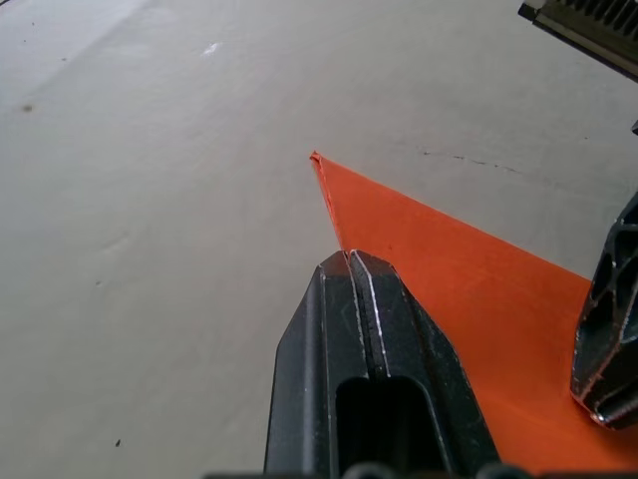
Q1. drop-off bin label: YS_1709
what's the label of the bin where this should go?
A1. it should go to the bin labelled YS_1709.

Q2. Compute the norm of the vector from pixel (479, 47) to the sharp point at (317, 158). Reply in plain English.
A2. I get 3.6 inches.

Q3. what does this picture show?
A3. it's a close-up of black gripper fingers over a flat orange piece of material on a light grey surface.

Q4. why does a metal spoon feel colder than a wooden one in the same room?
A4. metal conducts heat away from your hand faster than wood does.

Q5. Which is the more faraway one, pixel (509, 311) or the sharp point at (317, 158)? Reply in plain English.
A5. the sharp point at (317, 158)

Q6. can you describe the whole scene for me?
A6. a bright orange sheet with a pointed corner lies on a plain, pale grey surface that has a few small specks and marks. black gripper fingers reach in from the bottom and the right, over the orange sheet. part of a dark, ridged object shows in the top right corner.

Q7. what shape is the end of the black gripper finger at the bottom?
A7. it tapers to a narrow tip, like a wedge.

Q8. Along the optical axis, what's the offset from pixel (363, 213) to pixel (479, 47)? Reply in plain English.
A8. Approximately 1.7 inches.

